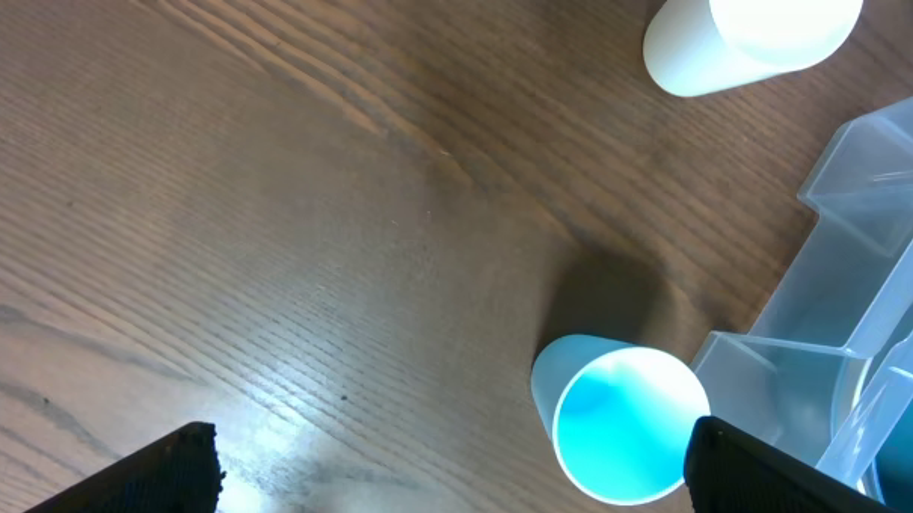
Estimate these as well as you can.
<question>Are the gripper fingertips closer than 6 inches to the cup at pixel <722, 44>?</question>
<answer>nope</answer>
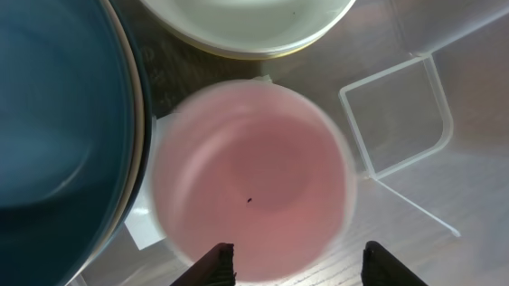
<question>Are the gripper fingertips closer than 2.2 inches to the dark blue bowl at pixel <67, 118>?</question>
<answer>nope</answer>
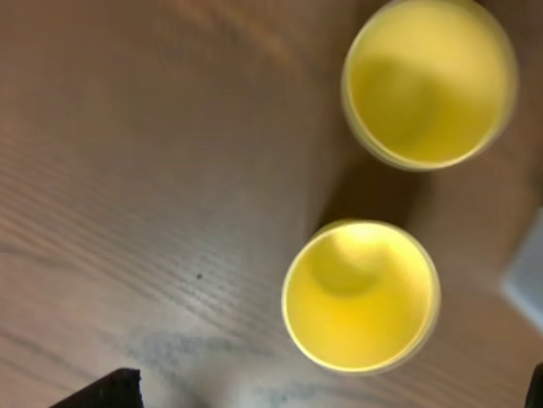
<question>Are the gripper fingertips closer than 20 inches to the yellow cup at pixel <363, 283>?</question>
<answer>yep</answer>
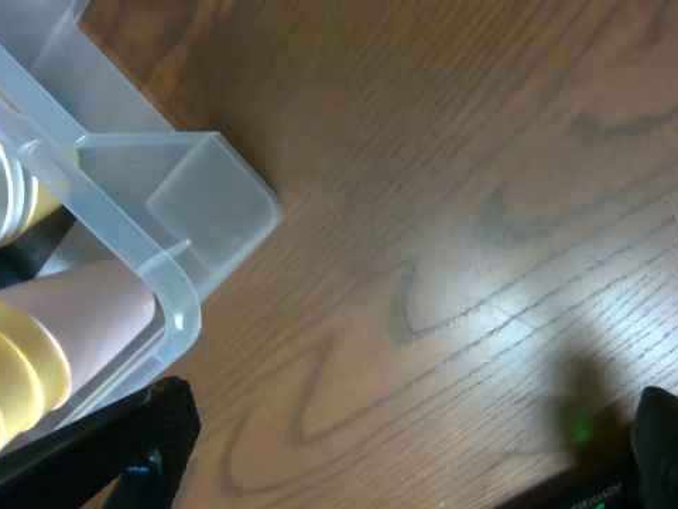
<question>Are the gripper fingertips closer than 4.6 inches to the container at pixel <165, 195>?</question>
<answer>nope</answer>
